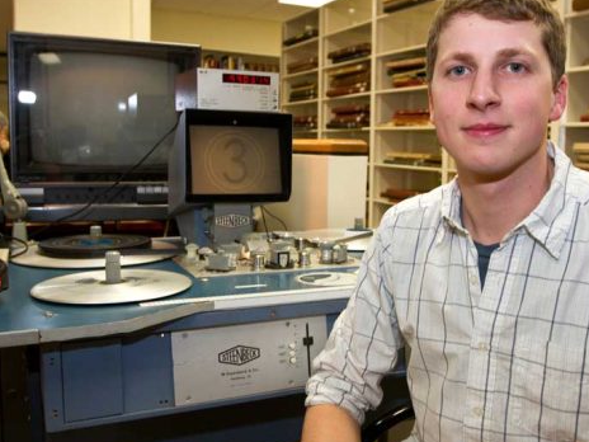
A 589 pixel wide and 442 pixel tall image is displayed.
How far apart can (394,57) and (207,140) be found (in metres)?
3.23

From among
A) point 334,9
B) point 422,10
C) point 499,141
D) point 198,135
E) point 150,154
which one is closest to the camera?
point 499,141

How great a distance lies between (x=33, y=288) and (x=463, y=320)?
839 mm

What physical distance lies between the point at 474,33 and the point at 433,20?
12 cm

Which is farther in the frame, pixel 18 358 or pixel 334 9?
pixel 334 9

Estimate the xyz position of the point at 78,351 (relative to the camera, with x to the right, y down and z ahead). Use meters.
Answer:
(-0.40, 0.24, 1.20)

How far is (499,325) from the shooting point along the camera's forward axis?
0.92 meters

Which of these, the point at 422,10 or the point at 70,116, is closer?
the point at 70,116

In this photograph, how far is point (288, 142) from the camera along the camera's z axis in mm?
1695

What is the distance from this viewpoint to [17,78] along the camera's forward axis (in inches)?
69.8

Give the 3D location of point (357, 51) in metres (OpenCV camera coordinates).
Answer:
(0.49, -1.31, 4.80)

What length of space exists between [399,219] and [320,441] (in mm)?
413

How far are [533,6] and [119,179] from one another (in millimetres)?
1333

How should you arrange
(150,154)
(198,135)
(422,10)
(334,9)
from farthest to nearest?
(334,9), (422,10), (150,154), (198,135)

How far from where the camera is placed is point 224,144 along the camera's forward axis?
5.34ft

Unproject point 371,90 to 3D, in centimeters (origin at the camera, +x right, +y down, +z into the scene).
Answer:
(58, -98, 466)

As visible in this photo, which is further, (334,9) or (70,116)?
(334,9)

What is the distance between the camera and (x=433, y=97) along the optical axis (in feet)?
3.24

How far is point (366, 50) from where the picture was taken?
4.70 metres

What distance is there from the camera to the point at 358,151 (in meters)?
2.18

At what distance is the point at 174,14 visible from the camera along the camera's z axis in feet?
22.9

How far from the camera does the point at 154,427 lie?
167 cm

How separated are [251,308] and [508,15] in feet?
2.41
